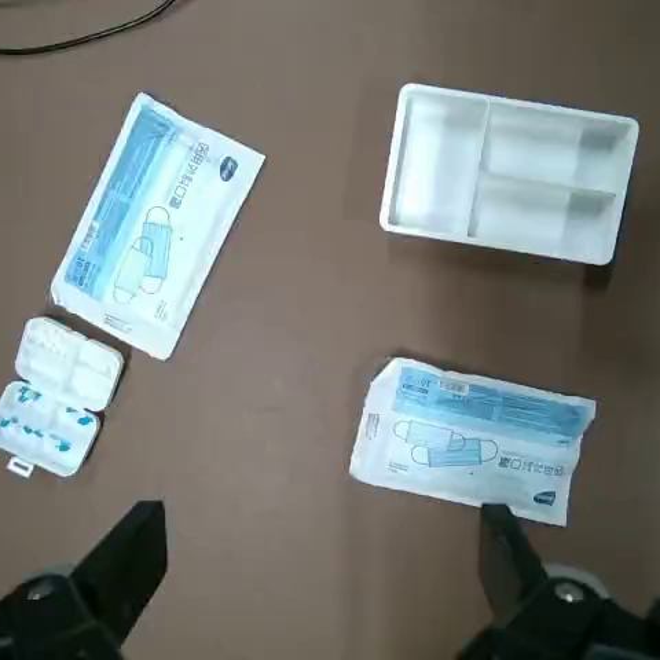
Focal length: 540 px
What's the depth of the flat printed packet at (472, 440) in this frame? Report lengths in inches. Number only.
22.5
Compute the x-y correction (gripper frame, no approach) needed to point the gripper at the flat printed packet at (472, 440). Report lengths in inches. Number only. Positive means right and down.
5.0, 4.4
